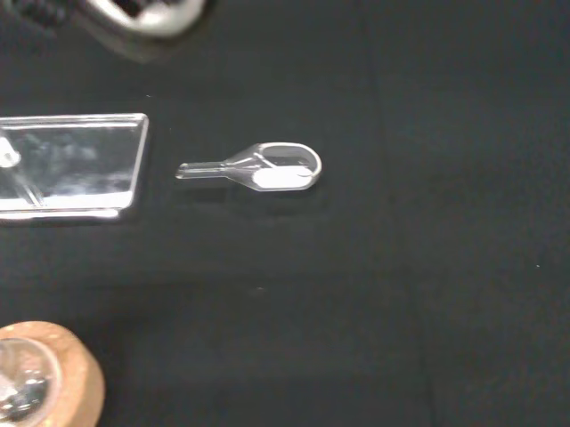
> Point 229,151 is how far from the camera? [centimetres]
43.3 cm.
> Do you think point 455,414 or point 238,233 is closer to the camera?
Point 455,414.
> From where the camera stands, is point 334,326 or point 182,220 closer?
Point 334,326.
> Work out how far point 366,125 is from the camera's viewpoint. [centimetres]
44.1 cm.
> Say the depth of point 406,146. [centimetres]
42.6 cm.
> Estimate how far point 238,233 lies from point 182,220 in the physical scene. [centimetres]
4.4 cm.
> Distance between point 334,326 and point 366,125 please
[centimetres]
17.7 cm.
